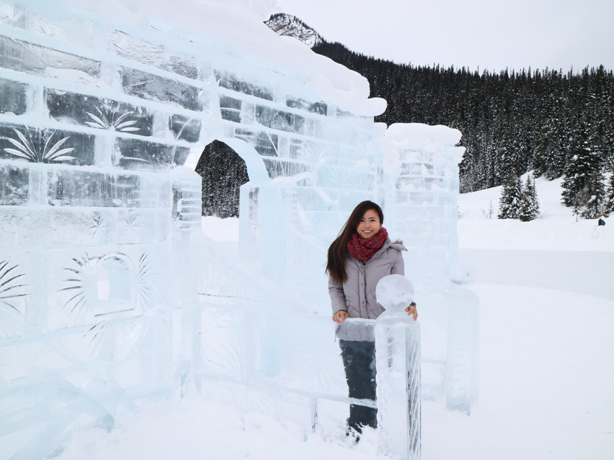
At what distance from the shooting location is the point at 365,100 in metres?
5.22

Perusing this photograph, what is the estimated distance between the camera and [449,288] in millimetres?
6179

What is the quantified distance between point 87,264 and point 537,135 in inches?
1904

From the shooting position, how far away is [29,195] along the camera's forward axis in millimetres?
2615

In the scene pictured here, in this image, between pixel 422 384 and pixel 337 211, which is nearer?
pixel 422 384

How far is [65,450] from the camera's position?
104 inches

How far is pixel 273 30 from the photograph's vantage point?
406 cm

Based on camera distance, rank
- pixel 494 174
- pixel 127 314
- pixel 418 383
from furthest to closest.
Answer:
pixel 494 174 > pixel 127 314 > pixel 418 383

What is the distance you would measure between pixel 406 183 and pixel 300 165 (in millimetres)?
2226

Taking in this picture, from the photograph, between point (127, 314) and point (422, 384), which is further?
point (422, 384)

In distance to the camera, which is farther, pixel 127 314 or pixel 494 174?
pixel 494 174

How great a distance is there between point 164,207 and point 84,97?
90cm

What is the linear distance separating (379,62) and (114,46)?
62.6 m

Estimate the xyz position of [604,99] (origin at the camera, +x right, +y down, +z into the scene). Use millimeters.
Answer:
(31834, -13968, 46297)

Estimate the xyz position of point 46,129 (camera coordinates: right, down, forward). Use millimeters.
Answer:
(-1539, -593, 2633)

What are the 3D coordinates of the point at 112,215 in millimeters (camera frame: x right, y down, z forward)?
(-1314, -100, 3011)

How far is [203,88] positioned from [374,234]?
1.83m

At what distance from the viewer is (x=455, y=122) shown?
5063 centimetres

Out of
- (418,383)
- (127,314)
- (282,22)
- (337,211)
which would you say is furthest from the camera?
(282,22)

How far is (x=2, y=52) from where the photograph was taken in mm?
2423

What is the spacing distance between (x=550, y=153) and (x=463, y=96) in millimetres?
19455

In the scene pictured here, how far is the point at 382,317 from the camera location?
2.42 meters

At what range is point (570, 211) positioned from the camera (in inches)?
1156
